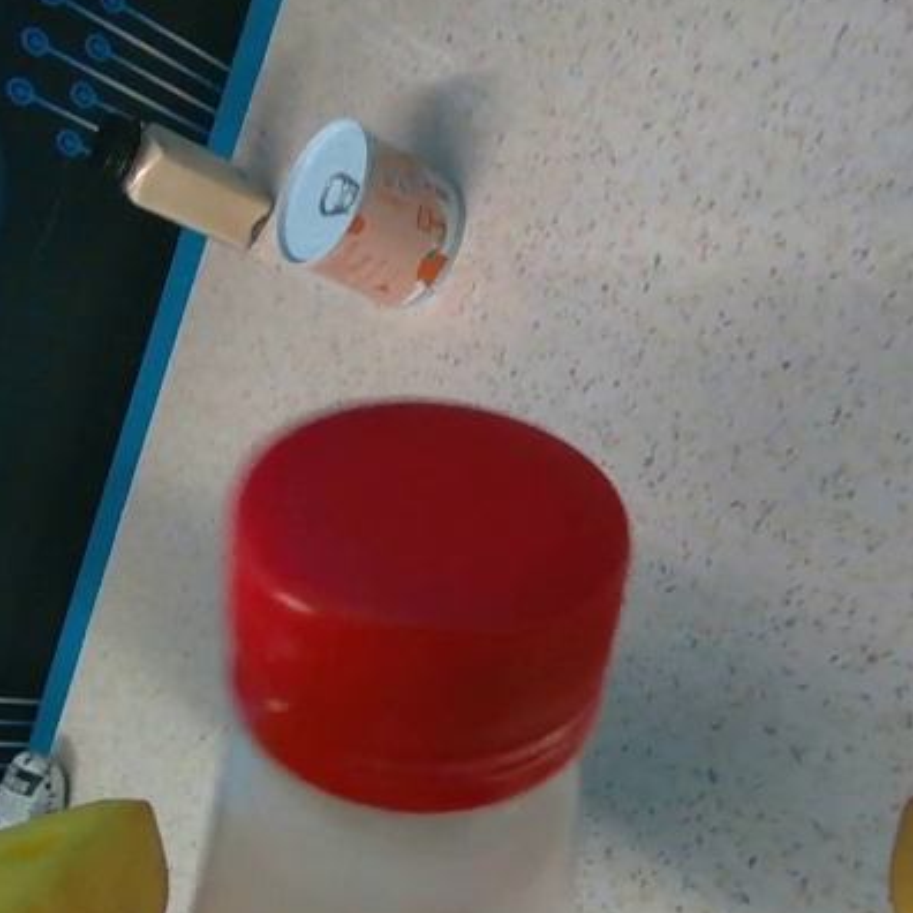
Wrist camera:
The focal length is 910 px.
I need to move sideways to line up with the tin can at (367, 217), and the move is seven centimetres left.
The camera sees the red cap at a depth of seven centimetres.
Ignoring sideways offset, the tin can at (367, 217) is ahead of the fingertips along the approach axis by thirty-seven centimetres.
